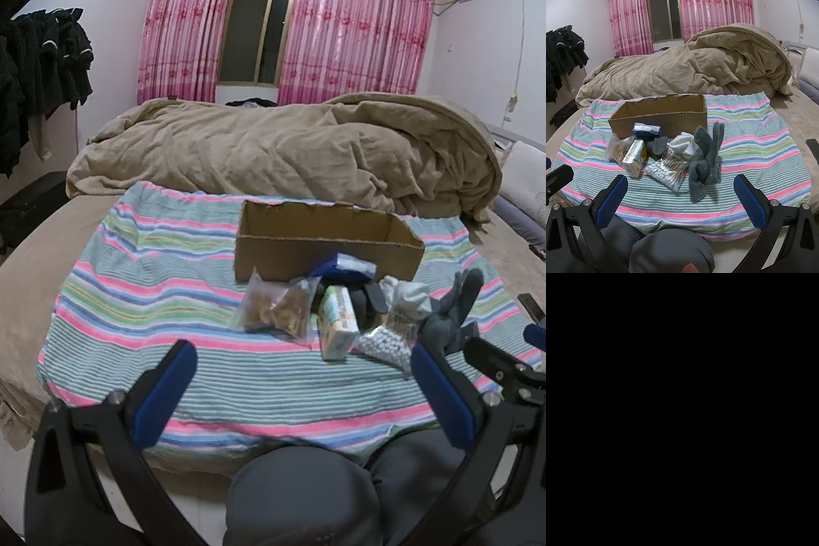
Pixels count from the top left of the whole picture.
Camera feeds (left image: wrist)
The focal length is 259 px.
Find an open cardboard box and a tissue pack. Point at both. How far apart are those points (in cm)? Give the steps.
Open cardboard box: at (329, 241), depth: about 30.7 cm
Tissue pack: at (338, 326), depth: about 22.7 cm
Offset in the image plane: about 8.5 cm
Depth offset = 30.7 - 22.7 = 8.0 cm
Straight-line distance = sqrt(offset in the image plane^2 + depth offset^2) = sqrt(8.5^2 + 8.0^2) = 11.7 cm
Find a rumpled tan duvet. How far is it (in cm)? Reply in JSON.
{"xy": [304, 142], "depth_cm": 53.4}
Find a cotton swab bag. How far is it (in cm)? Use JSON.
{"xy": [384, 342], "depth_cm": 25.4}
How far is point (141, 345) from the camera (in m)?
0.243
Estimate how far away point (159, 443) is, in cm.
17.0
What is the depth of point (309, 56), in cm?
198.0
